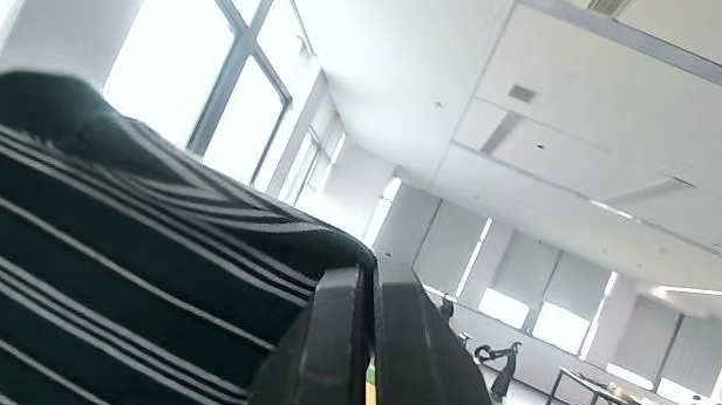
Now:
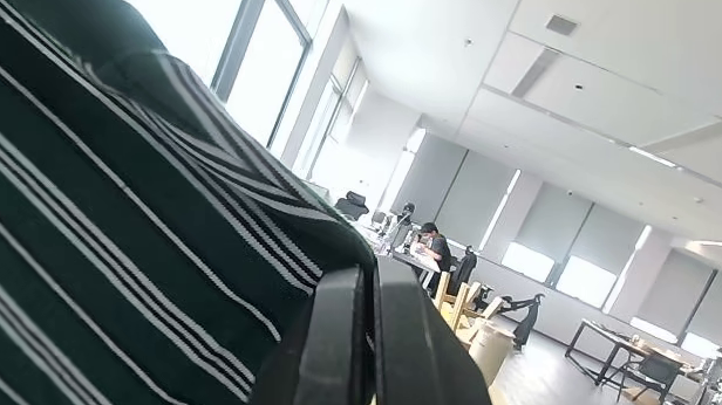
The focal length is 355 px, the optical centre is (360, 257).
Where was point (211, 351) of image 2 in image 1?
moved
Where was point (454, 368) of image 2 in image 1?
on the gripper
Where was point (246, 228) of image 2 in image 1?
moved
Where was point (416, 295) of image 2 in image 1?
on the gripper
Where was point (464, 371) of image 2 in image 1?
on the gripper
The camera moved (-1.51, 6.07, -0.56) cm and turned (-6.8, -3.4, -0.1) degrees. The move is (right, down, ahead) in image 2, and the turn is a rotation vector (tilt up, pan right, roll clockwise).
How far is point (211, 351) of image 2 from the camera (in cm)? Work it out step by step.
In image 1: it moved, so can't triangulate
Depth by eye ≈ 12.5 cm
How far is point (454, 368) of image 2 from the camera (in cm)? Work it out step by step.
In image 1: it moves with the camera, so can't triangulate
Depth by eye ≈ 6.2 cm
